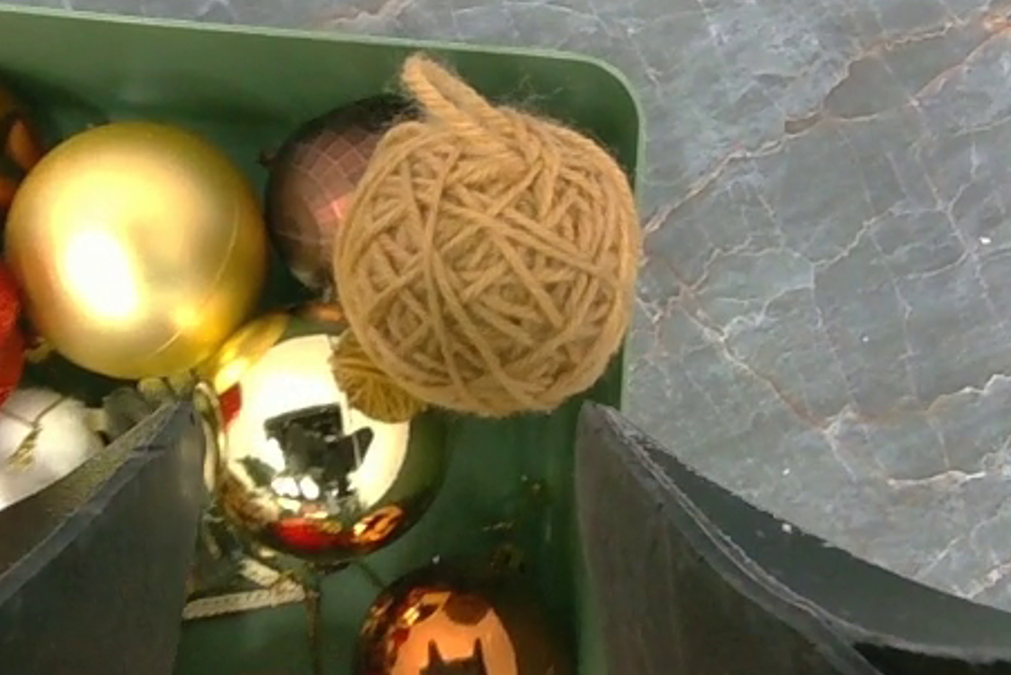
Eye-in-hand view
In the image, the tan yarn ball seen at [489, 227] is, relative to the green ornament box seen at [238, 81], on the right.
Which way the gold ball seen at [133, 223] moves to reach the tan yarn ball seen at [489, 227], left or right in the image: right.
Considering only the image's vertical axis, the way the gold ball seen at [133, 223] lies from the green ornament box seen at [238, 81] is down.
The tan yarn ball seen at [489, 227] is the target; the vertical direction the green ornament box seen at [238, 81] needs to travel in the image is down.
